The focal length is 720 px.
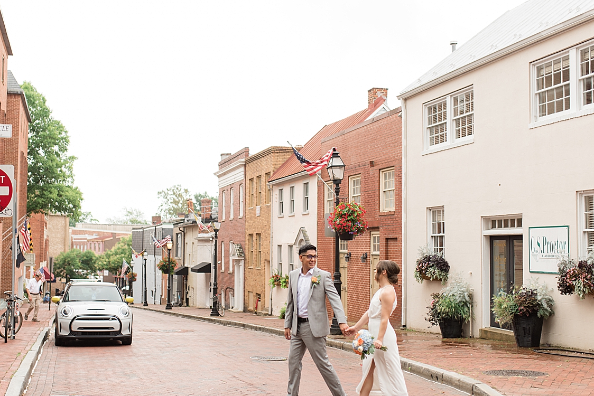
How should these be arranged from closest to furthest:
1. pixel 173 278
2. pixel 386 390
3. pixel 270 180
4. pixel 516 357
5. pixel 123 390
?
pixel 386 390 → pixel 123 390 → pixel 516 357 → pixel 270 180 → pixel 173 278

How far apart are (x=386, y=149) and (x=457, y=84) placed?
160 inches

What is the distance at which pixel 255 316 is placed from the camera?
3234 centimetres

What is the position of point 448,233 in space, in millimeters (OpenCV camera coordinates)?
(3717, 876, 17827)

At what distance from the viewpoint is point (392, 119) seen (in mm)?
21045

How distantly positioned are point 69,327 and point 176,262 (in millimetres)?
37777

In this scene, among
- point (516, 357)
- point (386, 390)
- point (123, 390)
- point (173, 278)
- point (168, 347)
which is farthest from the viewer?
point (173, 278)

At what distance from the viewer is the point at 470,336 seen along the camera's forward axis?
17.0m

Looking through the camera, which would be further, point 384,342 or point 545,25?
point 545,25

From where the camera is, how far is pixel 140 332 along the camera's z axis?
68.6 feet

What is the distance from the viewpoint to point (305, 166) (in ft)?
87.3

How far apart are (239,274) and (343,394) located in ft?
102

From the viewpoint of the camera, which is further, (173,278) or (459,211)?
(173,278)

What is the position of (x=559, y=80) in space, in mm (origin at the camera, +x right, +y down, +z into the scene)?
(5146, -2308, 14421)

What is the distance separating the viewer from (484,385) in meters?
9.66

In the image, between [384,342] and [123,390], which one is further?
[123,390]

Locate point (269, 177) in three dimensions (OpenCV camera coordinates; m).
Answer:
(-1.32, -0.96, 34.02)

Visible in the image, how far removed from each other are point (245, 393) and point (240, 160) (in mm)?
29109

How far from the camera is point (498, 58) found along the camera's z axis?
633 inches

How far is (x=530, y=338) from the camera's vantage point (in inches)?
551

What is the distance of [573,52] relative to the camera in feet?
45.6

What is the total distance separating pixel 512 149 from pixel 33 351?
1058 cm

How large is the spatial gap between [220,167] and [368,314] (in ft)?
116
